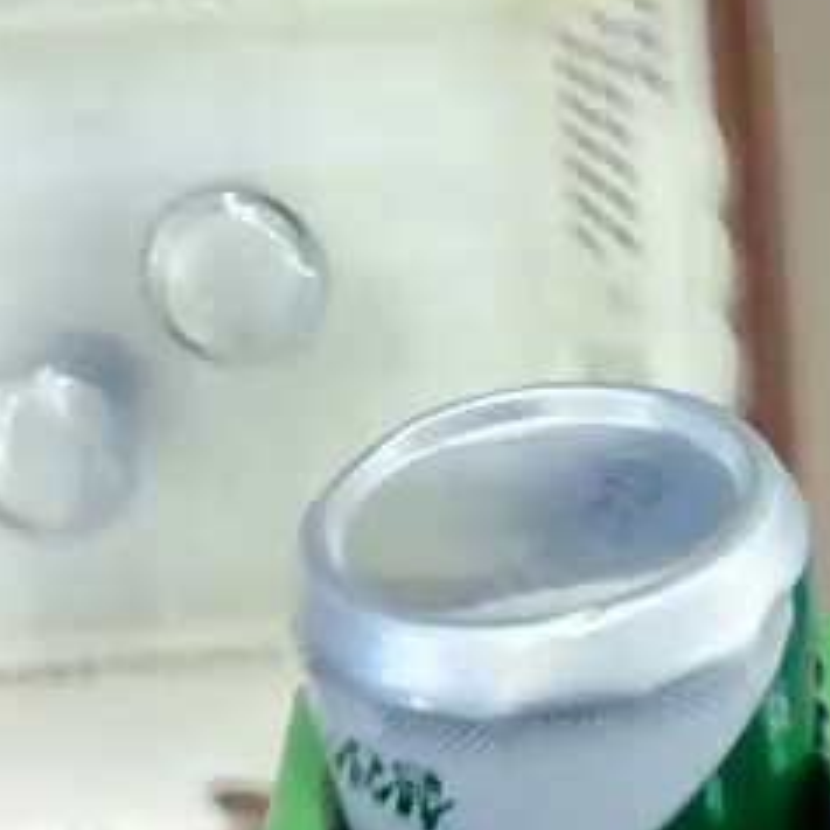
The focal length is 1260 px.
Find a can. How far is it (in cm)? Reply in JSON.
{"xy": [551, 586], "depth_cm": 10.8}
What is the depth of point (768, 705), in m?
0.110
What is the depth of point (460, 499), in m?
0.121
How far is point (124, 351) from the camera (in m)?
0.471
